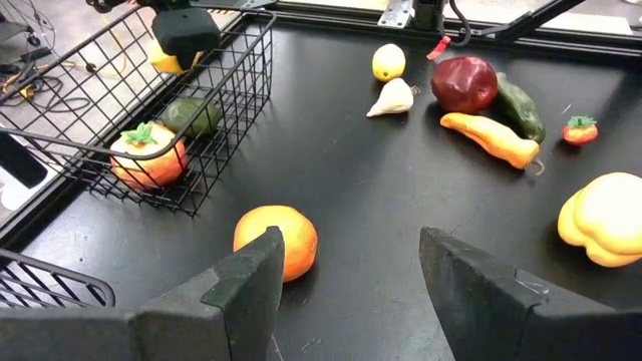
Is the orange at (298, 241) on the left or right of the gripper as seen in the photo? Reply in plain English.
The orange at (298, 241) lies to the gripper's left.
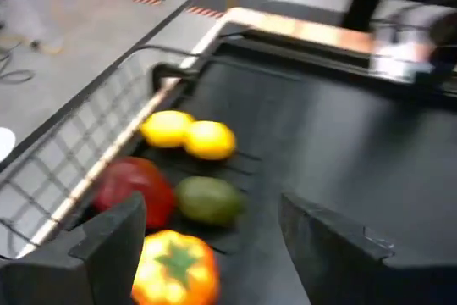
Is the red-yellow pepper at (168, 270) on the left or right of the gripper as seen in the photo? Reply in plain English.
The red-yellow pepper at (168, 270) lies to the gripper's left.
